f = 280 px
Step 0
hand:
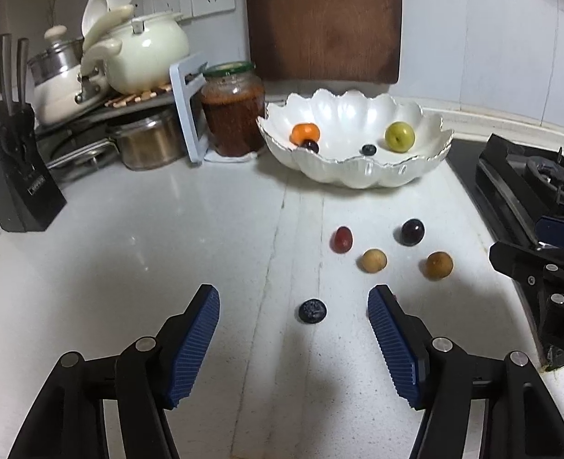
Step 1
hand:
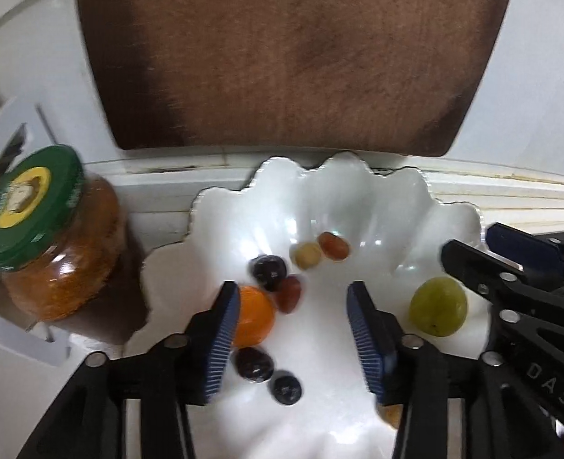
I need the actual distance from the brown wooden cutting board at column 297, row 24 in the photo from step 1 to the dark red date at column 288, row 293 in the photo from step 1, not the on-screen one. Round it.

Roughly 18 centimeters in a straight line.

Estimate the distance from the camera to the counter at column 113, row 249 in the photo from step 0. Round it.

Its depth is about 31 centimeters.

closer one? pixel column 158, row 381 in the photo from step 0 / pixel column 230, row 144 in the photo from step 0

Pixel column 158, row 381 in the photo from step 0 sits closer.

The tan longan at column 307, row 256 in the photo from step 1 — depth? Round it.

Close to 24 centimeters.

